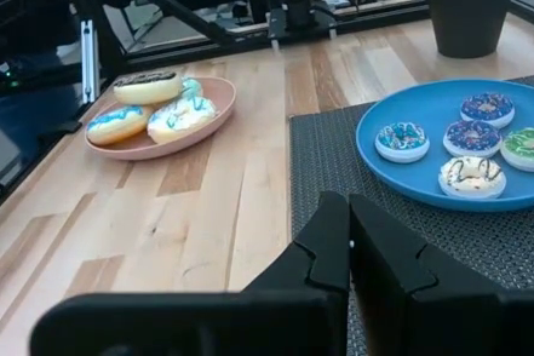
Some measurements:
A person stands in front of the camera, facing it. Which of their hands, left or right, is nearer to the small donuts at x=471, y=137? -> left
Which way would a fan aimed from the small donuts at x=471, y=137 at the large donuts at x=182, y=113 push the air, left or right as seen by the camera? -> left
